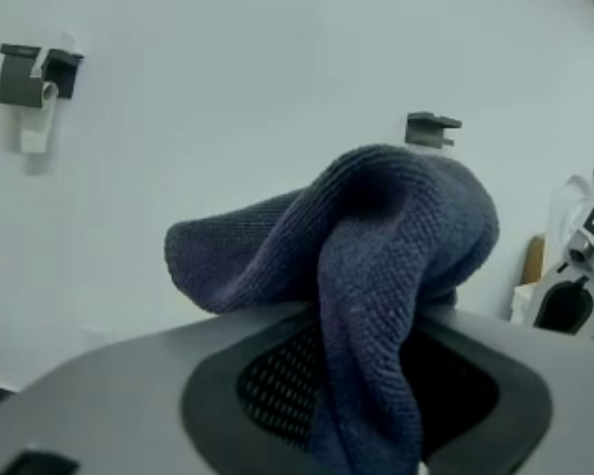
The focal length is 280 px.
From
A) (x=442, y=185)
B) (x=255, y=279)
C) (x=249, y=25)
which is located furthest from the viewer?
(x=249, y=25)

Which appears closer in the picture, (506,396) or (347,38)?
(506,396)

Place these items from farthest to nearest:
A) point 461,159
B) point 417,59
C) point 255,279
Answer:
point 461,159, point 417,59, point 255,279

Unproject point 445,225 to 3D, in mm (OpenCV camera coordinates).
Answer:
(45, -2, 80)

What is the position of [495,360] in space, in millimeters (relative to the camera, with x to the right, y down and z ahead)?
(48, 35, 63)

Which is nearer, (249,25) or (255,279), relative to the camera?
(255,279)

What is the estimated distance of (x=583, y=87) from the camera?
1.064m

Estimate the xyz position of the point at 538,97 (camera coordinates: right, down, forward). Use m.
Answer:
(1.173, -0.635, 0.957)

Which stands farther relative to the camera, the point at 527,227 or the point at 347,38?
the point at 527,227

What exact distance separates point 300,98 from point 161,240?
20.51 inches

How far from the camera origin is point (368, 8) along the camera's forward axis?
26.04 inches

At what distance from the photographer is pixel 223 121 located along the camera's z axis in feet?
2.238

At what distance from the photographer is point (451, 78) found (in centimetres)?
80.5

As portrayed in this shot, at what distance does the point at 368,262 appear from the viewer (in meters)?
0.084

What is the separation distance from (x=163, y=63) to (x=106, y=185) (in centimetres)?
32.9

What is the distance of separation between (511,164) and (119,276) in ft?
4.881

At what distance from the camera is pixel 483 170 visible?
3.155 feet

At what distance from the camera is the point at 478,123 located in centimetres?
89.2

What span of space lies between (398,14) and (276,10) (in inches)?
16.32

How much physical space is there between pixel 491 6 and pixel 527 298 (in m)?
1.231

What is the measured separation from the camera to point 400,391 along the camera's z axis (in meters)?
0.086

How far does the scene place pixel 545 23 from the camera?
0.851 m

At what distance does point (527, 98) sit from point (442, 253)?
1.455 m
